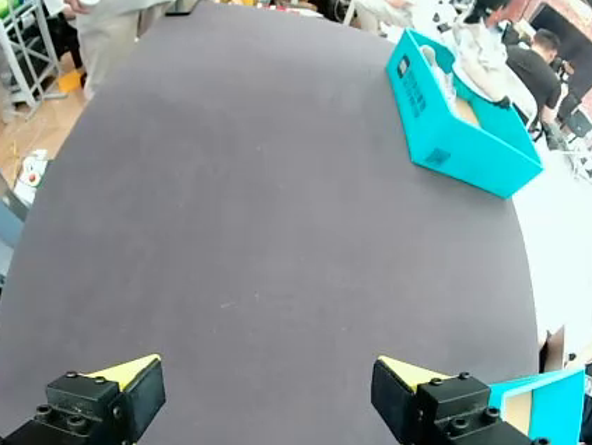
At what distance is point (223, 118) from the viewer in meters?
0.481

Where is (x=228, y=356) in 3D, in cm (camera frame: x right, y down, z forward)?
(-7.7, 15.6, 31.3)

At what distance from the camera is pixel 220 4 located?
0.730 meters

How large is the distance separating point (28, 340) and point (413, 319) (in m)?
0.546

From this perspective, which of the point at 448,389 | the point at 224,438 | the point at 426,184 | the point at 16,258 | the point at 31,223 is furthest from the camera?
the point at 426,184

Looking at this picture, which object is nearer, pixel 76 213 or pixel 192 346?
pixel 192 346

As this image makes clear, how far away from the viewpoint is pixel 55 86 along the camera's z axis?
140.1cm

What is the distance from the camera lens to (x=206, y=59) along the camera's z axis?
0.560 meters

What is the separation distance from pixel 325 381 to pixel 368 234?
22.1 cm

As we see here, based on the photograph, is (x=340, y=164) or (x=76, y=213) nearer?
(x=76, y=213)

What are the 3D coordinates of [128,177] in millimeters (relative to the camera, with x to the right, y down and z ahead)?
(-250, -75, 389)

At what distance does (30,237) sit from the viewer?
0.306m

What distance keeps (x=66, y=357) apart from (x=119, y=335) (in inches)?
3.38

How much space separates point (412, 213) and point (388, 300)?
0.543ft

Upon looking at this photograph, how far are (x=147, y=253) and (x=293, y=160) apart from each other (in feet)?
0.865

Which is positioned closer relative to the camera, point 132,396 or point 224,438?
point 132,396

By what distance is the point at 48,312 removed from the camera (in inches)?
10.67

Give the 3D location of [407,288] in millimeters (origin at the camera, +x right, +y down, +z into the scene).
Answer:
(169, 95, 410)

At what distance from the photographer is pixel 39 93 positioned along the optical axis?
1273 mm

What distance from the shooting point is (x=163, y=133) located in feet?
1.441

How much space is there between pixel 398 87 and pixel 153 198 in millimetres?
585

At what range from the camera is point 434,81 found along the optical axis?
471 mm

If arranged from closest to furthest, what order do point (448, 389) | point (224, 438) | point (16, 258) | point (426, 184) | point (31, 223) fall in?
point (448, 389), point (224, 438), point (16, 258), point (31, 223), point (426, 184)
